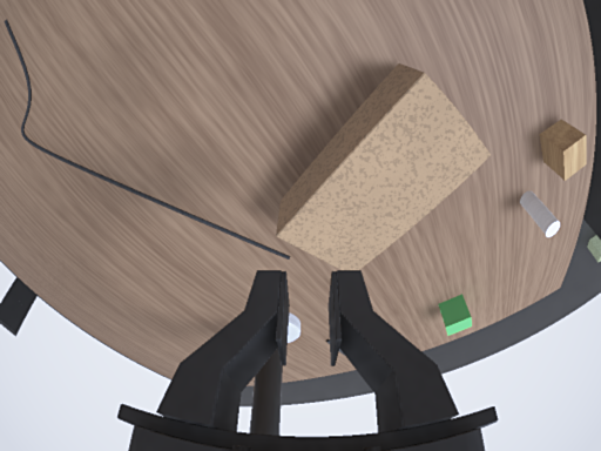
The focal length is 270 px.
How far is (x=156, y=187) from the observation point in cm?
25.0

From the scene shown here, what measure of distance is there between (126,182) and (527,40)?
0.43 meters

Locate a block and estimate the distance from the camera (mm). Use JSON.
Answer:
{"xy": [564, 149], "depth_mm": 159}

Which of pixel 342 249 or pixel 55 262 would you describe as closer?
pixel 342 249

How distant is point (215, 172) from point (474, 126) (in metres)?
0.25

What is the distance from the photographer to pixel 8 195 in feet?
0.82

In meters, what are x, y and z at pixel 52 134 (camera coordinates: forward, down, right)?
(0.198, -0.106, -0.288)

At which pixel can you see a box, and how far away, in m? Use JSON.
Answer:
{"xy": [380, 173], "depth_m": 0.178}

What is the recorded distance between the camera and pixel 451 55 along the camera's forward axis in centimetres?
16.0

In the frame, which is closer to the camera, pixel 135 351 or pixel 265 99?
pixel 265 99

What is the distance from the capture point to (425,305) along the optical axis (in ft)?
1.26

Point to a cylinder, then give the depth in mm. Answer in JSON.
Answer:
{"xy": [540, 213], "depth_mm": 212}

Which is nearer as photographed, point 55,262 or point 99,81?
point 99,81

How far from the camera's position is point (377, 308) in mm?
384

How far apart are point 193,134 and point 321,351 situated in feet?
1.50

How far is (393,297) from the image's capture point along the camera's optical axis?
366mm

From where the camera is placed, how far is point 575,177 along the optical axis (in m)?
0.21

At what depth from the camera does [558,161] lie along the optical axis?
177 mm

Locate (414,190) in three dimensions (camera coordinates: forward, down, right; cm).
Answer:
(18.6, -2.6, 8.6)

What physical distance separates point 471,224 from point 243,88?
0.938 feet
